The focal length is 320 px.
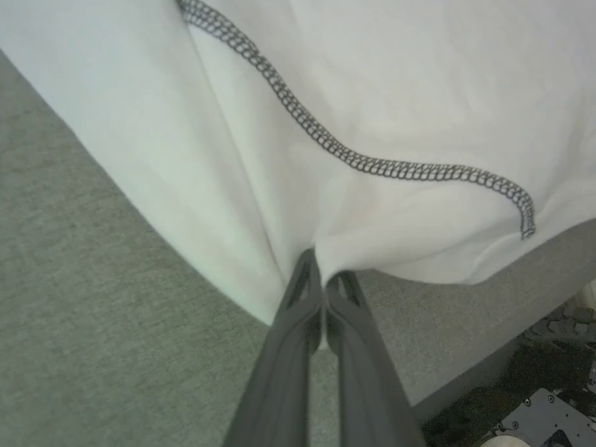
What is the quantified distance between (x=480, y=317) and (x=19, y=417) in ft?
0.550

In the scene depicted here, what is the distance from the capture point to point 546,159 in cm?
12.5

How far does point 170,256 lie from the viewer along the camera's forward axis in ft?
0.371

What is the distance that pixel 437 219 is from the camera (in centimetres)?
11.0

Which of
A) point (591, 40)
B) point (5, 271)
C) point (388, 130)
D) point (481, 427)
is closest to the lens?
point (5, 271)

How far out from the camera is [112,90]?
10.7 centimetres

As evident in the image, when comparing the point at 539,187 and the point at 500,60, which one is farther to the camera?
the point at 500,60

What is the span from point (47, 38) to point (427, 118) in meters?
0.143

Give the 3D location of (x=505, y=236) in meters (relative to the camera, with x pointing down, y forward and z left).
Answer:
(0.005, 0.121, -0.083)

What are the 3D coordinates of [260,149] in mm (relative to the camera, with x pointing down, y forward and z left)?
(-24, 106, 12)

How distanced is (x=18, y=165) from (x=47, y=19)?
0.049 metres

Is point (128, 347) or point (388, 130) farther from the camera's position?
point (388, 130)

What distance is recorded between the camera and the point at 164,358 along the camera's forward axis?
0.356 feet

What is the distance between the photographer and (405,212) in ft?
0.367

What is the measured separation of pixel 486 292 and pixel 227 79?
0.137m

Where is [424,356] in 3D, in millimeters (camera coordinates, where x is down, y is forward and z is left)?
(55, 129, -52)

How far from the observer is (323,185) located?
11.7cm

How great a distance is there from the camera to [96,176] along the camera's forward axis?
0.365 ft

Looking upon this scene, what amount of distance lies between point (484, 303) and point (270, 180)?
0.109 m

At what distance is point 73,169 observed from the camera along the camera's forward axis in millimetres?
110

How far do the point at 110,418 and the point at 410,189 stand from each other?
0.123 meters

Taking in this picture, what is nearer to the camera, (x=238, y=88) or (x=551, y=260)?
(x=238, y=88)

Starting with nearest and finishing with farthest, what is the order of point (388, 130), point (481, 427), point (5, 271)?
point (5, 271) → point (388, 130) → point (481, 427)
